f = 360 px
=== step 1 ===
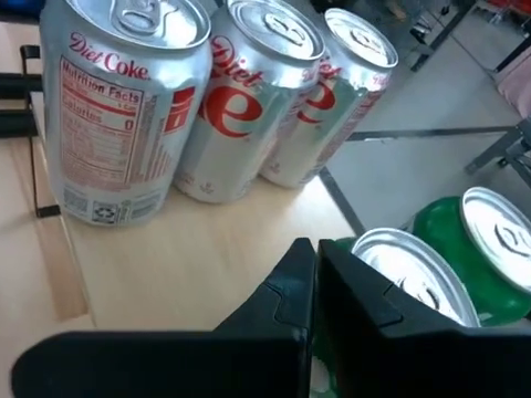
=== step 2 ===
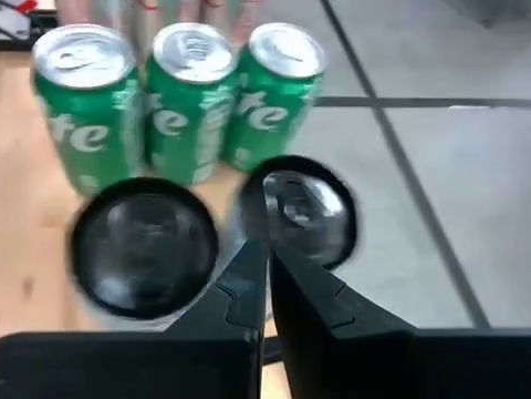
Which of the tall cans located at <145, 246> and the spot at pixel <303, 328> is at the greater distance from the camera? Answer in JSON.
{"value": "tall cans located at <145, 246>"}

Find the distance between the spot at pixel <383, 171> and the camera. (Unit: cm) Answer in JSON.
{"value_cm": 173.9}

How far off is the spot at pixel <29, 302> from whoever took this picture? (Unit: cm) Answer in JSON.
{"value_cm": 36.6}

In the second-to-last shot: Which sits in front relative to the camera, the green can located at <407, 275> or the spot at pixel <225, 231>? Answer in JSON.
{"value": "green can located at <407, 275>"}

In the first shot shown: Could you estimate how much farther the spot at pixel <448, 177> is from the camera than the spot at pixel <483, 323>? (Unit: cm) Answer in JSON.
{"value_cm": 219.3}

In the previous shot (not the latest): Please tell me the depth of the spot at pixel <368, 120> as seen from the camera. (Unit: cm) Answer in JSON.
{"value_cm": 234.0}

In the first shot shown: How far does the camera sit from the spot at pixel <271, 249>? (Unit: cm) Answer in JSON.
{"value_cm": 25.1}

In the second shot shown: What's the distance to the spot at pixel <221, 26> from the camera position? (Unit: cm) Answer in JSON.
{"value_cm": 34.4}

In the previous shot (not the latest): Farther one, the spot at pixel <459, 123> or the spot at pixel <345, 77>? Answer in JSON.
{"value": "spot at pixel <459, 123>"}

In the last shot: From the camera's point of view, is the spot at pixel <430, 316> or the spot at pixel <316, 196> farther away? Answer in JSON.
{"value": "spot at pixel <430, 316>"}

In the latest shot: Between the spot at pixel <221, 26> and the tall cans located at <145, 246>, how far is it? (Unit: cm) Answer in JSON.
{"value_cm": 28.0}

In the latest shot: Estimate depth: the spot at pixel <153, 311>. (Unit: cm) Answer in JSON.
{"value_cm": 12.4}

